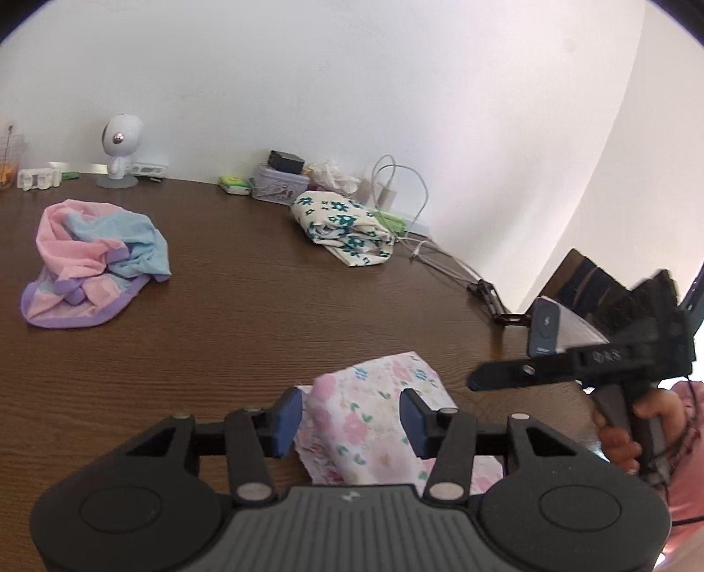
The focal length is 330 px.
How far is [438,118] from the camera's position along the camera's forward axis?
68.1 centimetres

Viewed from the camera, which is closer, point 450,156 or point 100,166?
point 100,166

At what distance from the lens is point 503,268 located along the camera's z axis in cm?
112.6

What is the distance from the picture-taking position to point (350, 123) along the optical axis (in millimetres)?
627

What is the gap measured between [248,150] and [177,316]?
1.563 feet

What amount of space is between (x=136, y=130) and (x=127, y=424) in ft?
1.653

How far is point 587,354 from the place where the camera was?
0.164 m

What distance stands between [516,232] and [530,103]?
0.470 m

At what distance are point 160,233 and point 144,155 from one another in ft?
0.984

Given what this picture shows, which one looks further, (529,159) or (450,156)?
(529,159)

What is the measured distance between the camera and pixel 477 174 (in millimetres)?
827

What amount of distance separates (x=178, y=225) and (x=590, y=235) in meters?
1.371

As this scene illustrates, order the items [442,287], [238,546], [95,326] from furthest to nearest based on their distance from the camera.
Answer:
1. [442,287]
2. [95,326]
3. [238,546]

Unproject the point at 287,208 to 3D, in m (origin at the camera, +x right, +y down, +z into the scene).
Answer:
(-0.125, -0.216, 0.610)

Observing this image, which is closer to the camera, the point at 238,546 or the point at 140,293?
the point at 238,546

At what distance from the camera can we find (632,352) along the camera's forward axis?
15.1 centimetres

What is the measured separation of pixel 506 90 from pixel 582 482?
3.239ft

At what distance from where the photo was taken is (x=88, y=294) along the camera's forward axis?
218 millimetres

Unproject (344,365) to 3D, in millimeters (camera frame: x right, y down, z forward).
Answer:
(-7, 43, 297)

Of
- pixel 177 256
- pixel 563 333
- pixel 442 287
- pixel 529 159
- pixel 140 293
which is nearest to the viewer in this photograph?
pixel 140 293

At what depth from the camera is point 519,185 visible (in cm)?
90.1

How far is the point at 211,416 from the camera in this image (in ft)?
0.661

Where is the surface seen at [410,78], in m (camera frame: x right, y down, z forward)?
(0.135, -0.549, 0.595)
